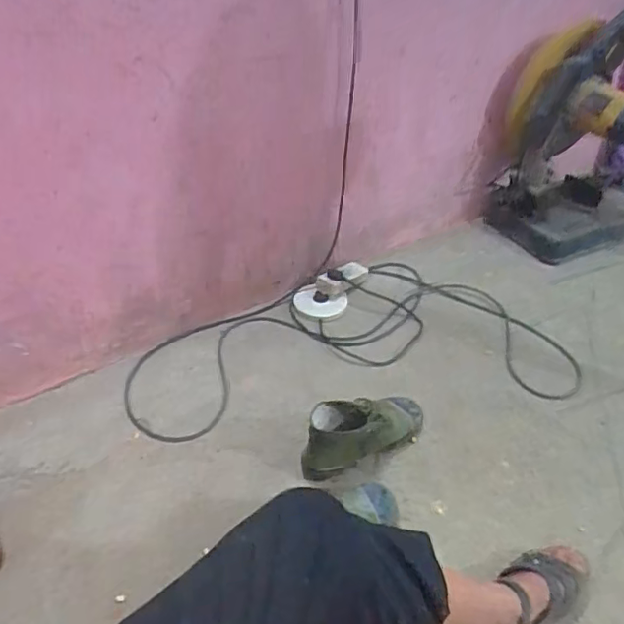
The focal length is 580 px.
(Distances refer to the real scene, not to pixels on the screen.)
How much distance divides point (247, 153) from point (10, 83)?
0.532 m

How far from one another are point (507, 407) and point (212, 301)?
0.659m

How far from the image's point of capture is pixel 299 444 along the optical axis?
1071mm

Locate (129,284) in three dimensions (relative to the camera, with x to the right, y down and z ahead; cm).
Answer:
(-36.0, -5.3, 115.2)

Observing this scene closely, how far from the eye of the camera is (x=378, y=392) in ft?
3.850

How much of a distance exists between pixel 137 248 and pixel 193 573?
0.784 meters

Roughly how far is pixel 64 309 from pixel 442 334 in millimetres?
798

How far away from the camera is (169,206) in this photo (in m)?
1.162

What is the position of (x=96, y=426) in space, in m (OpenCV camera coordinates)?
(-0.400, 0.213, 1.087)

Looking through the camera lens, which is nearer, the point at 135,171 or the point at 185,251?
the point at 135,171

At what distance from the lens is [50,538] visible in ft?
2.988

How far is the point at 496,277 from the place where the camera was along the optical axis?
1.484m

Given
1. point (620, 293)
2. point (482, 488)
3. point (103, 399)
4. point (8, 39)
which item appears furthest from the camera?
point (620, 293)

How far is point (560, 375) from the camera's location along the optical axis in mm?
1212

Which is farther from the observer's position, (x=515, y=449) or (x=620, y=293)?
(x=620, y=293)

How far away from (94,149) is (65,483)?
57.1 centimetres

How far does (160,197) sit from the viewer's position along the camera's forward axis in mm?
1139

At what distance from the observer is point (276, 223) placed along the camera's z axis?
1398 millimetres

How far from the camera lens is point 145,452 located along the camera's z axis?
105.0cm

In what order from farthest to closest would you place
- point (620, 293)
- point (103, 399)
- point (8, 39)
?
point (620, 293) > point (103, 399) > point (8, 39)

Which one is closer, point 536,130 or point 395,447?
point 395,447

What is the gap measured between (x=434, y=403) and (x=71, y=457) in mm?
682

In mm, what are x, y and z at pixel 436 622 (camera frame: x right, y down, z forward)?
(130, 325, 612)
